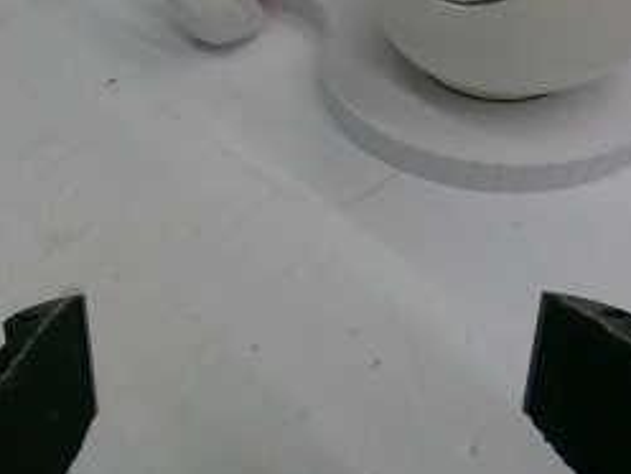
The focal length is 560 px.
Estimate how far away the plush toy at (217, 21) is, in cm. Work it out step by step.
Real span ≈ 4.6 cm
Opposite edges: (179, 21), (263, 21)
Span in pixels = 263 - 179 = 84 px
Distance from the camera = focal length · real span / span in pixels = 560 · 4.6 / 84 = 30.7 cm
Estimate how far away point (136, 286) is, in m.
0.226
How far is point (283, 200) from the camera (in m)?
0.246
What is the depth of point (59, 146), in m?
0.282
